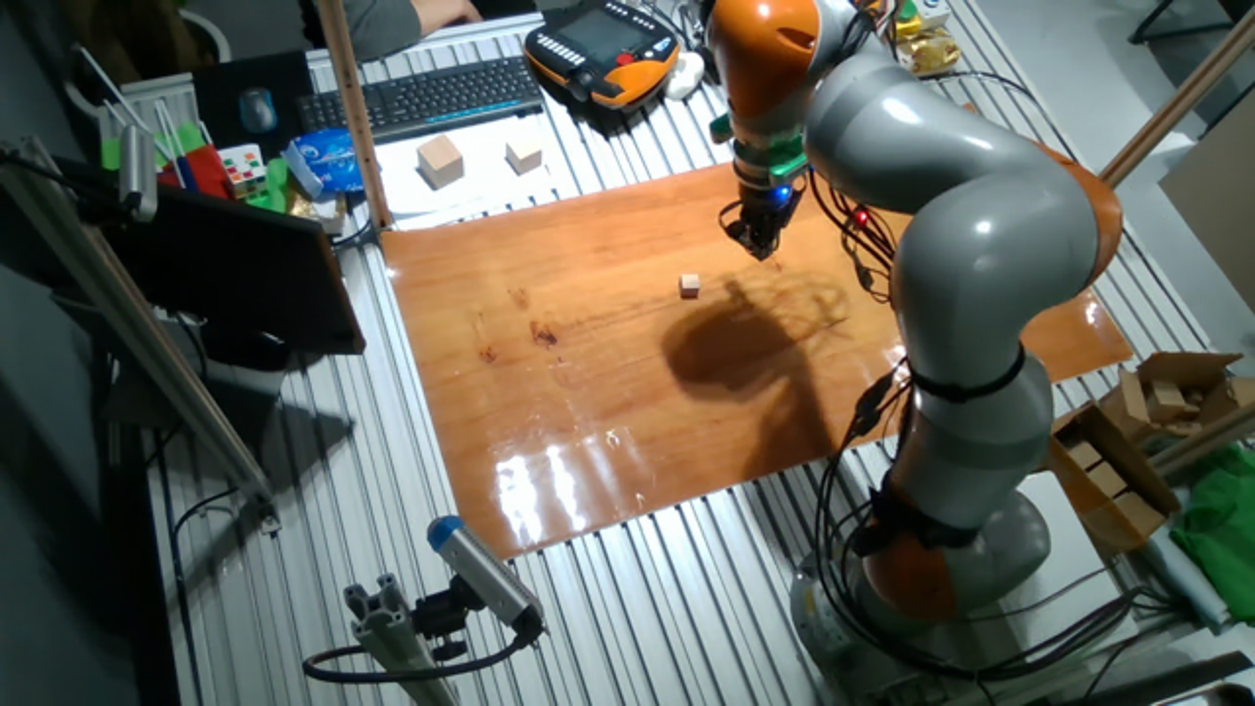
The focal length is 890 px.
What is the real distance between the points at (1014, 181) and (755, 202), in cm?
46.5
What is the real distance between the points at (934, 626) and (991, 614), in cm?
6.2
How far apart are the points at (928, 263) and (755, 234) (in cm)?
55.4
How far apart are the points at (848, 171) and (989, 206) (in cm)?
16.9
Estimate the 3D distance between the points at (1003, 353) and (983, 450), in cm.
11.8
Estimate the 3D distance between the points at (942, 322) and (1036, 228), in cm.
10.8
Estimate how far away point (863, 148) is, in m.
0.874
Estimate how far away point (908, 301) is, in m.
0.793
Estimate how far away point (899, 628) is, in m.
0.986
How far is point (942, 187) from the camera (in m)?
0.868
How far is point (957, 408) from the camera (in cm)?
85.4
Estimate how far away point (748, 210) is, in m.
1.242
